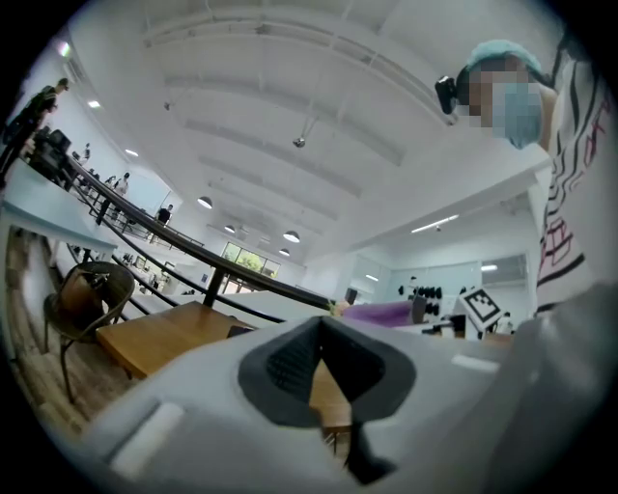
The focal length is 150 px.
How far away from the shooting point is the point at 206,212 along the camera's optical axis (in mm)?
5740

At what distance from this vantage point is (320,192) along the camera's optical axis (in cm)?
457.7

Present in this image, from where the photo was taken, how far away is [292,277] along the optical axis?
6.527 metres

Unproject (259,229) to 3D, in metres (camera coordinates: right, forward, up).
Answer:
(-2.728, 6.795, 0.891)

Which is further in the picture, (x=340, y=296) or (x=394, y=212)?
(x=340, y=296)

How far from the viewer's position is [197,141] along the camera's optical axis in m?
3.495

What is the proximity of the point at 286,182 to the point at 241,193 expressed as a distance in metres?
2.178

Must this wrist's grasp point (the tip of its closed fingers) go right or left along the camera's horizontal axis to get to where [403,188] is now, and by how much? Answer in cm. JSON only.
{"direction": "right", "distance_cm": 166.8}

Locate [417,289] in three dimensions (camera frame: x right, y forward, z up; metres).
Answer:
(2.929, 3.598, -1.224)

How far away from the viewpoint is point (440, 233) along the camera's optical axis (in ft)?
11.279

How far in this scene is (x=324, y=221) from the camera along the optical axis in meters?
5.603

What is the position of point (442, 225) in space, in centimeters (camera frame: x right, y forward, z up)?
(349.6, 323.6, 61.0)

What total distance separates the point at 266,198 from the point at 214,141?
271.5 cm

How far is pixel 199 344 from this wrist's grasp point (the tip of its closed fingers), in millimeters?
632

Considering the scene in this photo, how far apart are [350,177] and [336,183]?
1.438 ft

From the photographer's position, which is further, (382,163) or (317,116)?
(382,163)

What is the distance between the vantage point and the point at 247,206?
5.884 m

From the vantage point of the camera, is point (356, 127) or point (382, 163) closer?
point (356, 127)

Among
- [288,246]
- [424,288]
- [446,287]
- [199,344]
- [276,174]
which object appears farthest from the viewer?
[288,246]

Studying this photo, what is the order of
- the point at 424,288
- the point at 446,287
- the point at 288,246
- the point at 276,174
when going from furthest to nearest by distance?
the point at 288,246 > the point at 276,174 > the point at 424,288 > the point at 446,287

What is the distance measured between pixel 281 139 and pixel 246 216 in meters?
4.145

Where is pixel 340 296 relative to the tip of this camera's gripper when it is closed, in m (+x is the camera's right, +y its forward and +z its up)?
(0.708, 3.914, -1.364)

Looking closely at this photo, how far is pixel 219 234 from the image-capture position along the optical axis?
21.021 ft

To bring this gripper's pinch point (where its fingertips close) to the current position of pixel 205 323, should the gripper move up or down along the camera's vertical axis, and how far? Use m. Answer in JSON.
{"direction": "down", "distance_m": 0.350}

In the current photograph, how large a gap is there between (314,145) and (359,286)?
4.418 metres

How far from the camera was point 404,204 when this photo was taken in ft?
7.475

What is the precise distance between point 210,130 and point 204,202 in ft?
7.905
